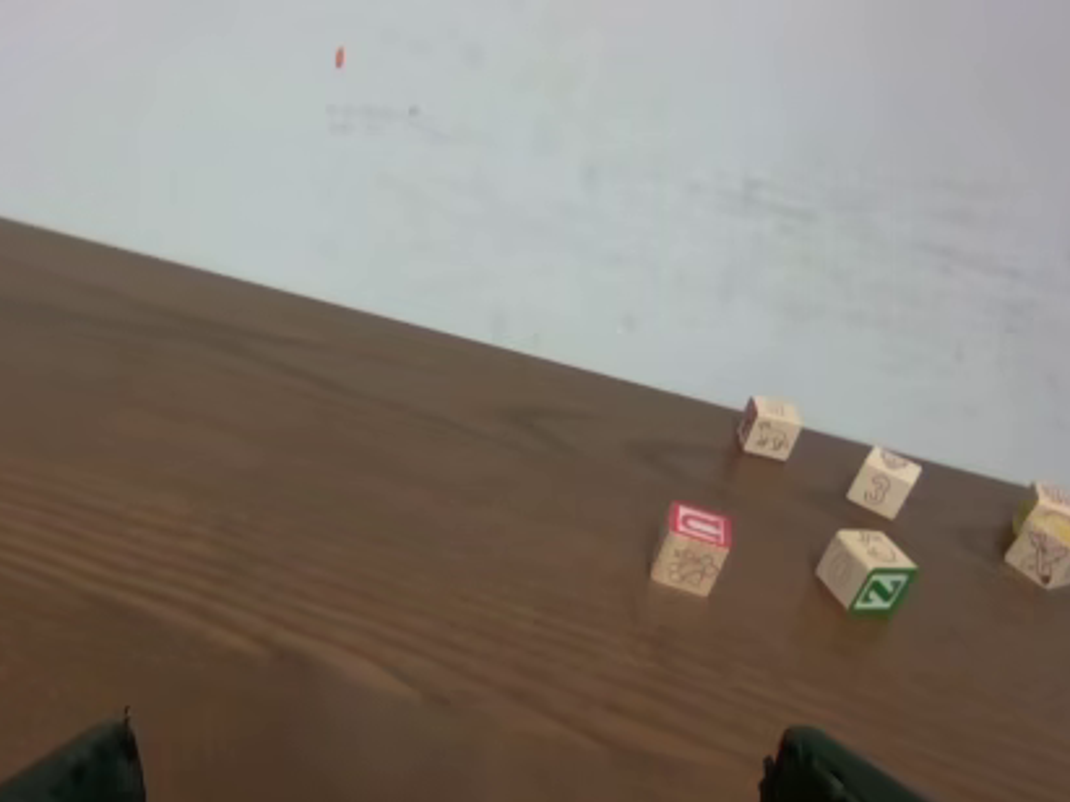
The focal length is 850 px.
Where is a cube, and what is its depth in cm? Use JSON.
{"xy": [870, 574], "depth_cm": 41.4}
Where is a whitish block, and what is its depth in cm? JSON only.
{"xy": [886, 477], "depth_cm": 51.5}
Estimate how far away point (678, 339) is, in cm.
59.3
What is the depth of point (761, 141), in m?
0.52
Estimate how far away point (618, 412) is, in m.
0.57
